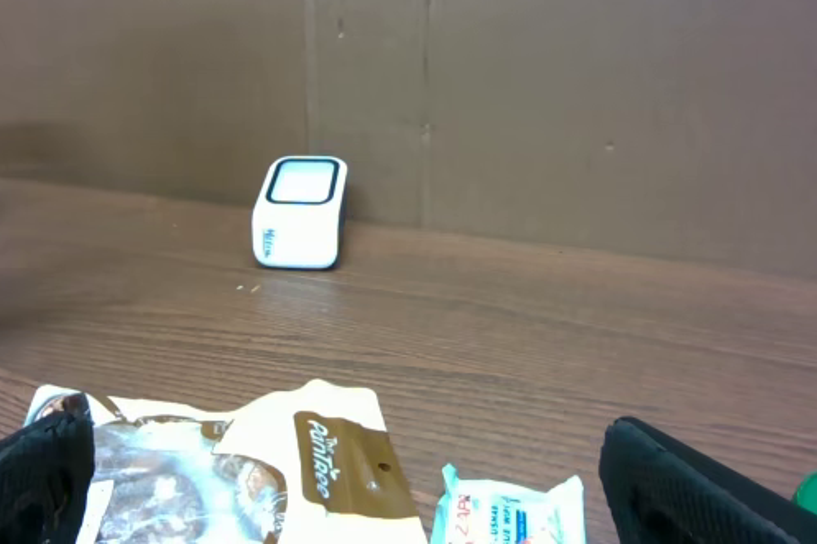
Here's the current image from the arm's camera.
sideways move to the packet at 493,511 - 0.07 m to the right
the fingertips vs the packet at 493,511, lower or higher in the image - higher
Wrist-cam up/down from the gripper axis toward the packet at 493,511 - down
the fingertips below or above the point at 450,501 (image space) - above
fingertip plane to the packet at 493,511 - 0.11 m
